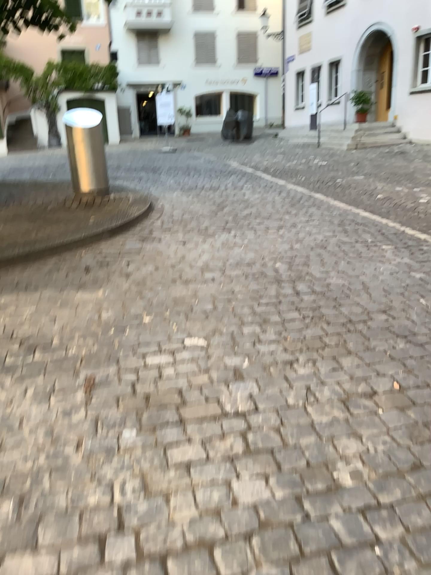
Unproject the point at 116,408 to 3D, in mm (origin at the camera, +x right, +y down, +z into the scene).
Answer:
(-454, 592, 2213)

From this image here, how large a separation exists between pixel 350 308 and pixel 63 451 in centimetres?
223

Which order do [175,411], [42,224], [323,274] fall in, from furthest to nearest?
[42,224] > [323,274] > [175,411]

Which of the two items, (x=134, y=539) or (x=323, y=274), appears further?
(x=323, y=274)

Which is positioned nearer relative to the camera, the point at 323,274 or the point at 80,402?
the point at 80,402

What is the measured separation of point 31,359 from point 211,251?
229 centimetres

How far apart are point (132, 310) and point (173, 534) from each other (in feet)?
6.17

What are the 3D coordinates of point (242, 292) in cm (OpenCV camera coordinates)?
(21, 8, 363)

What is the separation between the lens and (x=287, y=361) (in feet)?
8.74

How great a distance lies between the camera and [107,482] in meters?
1.77

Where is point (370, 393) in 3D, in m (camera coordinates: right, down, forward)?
(0.78, 0.56, 2.39)

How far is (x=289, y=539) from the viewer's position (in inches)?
61.4

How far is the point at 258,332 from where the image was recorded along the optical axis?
300 cm

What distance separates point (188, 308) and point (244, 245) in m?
1.64

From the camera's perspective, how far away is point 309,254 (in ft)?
15.0

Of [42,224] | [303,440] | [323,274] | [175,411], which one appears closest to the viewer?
[303,440]

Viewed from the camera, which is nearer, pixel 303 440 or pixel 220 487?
pixel 220 487

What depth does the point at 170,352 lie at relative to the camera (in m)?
2.74

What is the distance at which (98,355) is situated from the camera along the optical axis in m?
2.69

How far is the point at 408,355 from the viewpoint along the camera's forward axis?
2.78 meters

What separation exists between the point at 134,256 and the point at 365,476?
3015 millimetres

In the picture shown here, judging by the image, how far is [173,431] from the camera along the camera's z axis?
2072 millimetres

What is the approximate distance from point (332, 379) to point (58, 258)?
2.73 meters
